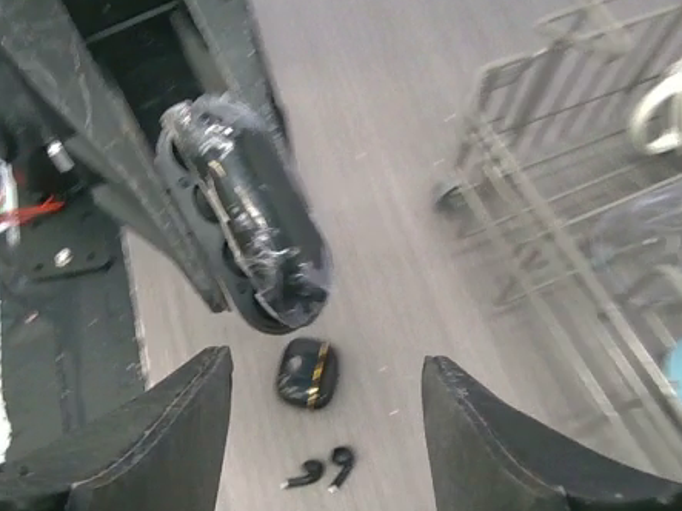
- For the point at (193,22) and the point at (551,131), which is farther from the camera?
- the point at (551,131)
- I'd like the distance from the camera to the point at (488,371). (Unit: centimetres) Don't use digits.
- forty-six centimetres
- Estimate, in the real 3D scene, the distance from the point at (348,216) to the point at (167,174). (Unit: centimetres) Don't use digits.
- thirty-six centimetres
- In this picture, how far from the camera is the point at (348,216)? (Unit: centimetres) Don't use digits.
- fifty-two centimetres
- Which object has the greater depth, the point at (20,336) or the point at (167,174)?
- the point at (20,336)
- what is distance of the point at (68,280) to the camera
(Unit: centimetres) Don't use digits.
- forty-seven centimetres
